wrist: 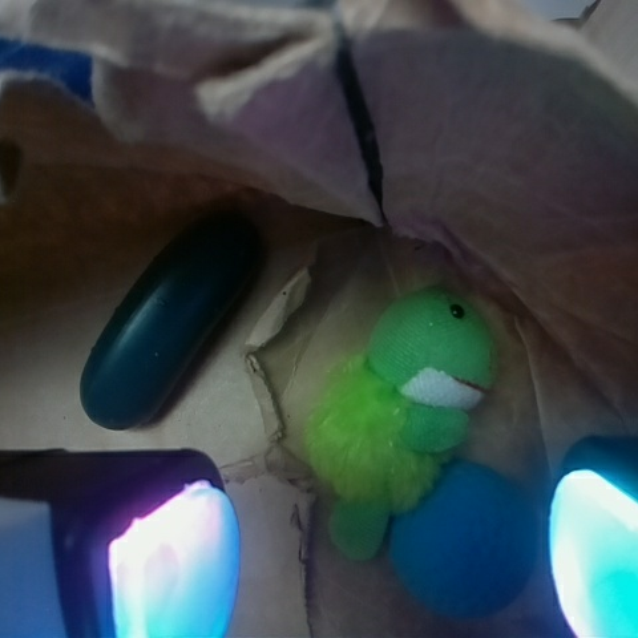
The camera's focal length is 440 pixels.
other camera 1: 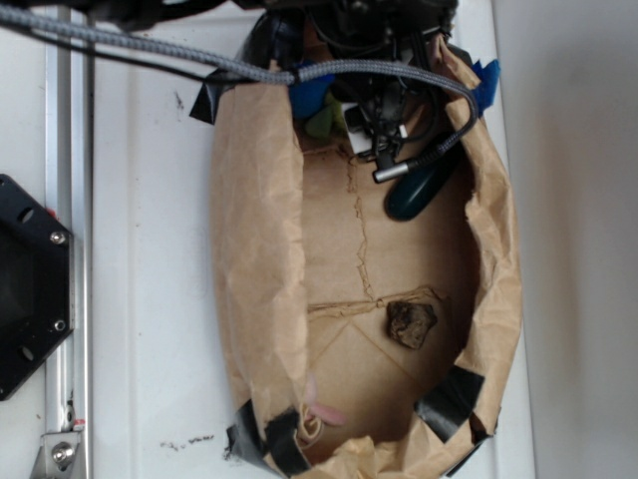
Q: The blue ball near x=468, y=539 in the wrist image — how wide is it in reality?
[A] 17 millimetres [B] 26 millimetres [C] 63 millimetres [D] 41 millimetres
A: [D]
